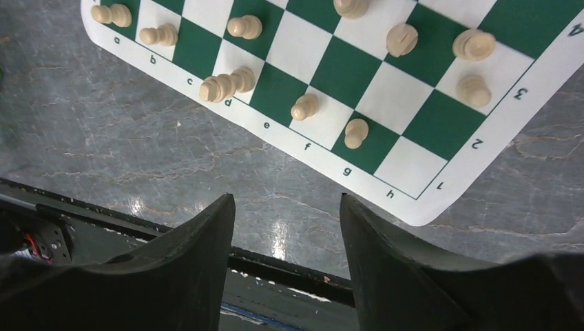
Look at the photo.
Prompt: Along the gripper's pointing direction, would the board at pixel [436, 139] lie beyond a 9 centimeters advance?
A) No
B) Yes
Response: A

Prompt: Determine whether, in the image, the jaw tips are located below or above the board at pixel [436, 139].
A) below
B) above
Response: A

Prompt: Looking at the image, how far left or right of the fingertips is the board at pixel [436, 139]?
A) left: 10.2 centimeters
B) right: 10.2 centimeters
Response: B

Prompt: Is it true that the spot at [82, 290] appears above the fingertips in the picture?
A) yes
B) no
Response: B

